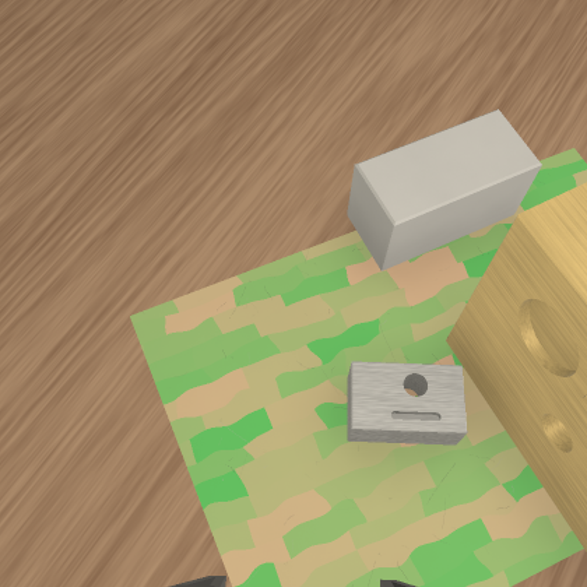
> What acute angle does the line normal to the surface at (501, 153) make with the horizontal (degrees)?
90°.
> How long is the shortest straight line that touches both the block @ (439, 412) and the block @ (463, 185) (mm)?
73 millimetres.
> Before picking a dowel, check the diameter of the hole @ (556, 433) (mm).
21 millimetres.
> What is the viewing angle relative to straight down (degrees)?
27°.
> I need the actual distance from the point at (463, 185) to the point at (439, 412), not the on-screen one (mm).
135 millimetres.
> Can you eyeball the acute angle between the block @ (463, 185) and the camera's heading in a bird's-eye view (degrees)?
63°.
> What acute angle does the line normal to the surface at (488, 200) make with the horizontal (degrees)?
0°.
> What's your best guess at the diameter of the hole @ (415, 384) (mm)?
14 millimetres.
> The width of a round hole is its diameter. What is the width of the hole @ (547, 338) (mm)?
39 millimetres.
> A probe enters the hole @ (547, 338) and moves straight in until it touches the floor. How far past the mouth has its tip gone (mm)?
7 millimetres.
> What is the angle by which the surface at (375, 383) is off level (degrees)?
0°.
